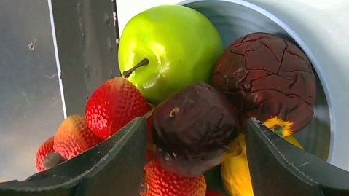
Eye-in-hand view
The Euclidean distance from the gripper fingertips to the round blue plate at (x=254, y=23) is 100 millimeters.
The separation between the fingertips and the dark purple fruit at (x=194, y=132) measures 6 millimeters.
